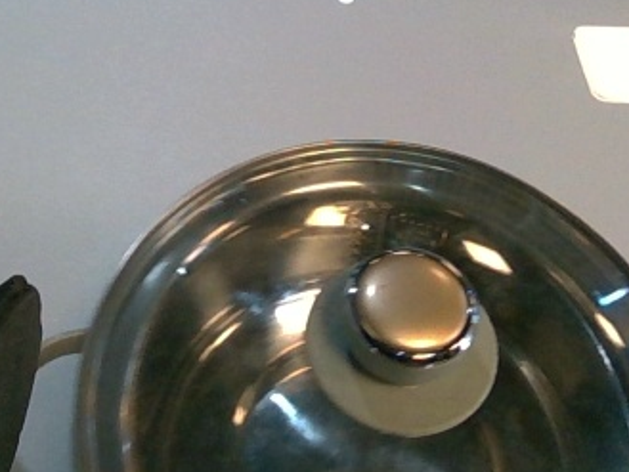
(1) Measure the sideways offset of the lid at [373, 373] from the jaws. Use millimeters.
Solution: 23mm to the right or so.
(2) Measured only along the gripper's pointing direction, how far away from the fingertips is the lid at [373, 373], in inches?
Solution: The lid at [373, 373]: 4.4in.
